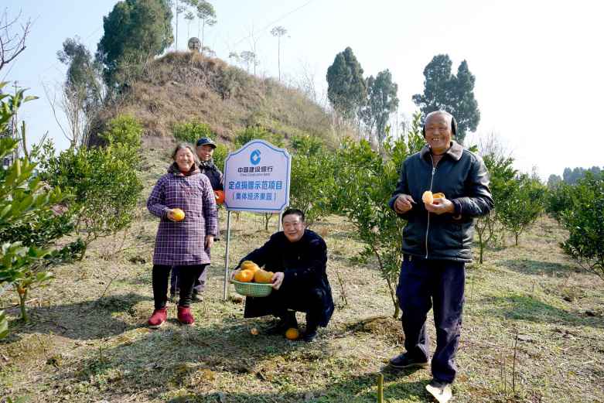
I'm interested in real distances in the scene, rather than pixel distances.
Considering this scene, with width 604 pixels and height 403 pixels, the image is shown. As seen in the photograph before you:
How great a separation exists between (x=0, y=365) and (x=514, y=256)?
9014 mm

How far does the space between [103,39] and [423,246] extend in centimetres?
3327

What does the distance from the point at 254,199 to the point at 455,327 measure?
2.55 meters

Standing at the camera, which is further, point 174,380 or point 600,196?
point 600,196

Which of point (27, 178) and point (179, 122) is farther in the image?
point (179, 122)

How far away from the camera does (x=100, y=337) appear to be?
3537 mm

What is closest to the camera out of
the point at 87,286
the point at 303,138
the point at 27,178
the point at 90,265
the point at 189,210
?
the point at 27,178

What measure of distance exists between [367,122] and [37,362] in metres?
38.4

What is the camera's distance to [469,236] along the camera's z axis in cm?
259

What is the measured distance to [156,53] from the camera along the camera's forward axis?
103ft

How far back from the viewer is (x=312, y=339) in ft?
11.3

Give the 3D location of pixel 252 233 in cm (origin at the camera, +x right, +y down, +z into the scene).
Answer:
(-110, 72, 895)

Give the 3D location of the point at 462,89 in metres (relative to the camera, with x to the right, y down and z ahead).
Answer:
(14.46, -10.08, 36.31)

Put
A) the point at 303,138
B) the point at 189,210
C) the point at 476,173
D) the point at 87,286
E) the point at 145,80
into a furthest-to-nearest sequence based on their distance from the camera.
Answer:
the point at 145,80 → the point at 303,138 → the point at 87,286 → the point at 189,210 → the point at 476,173

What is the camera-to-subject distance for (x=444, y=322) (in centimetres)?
257

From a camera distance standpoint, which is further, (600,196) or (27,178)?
(600,196)

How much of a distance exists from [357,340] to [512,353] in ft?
4.35

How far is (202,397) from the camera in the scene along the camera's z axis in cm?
254

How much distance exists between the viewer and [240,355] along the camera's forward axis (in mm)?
3168

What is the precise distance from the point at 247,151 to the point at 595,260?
29.3 ft

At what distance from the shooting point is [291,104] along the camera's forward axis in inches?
1419

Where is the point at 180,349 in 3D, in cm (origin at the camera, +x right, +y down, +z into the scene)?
(-98, 119, 325)

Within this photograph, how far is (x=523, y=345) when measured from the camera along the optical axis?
365 cm
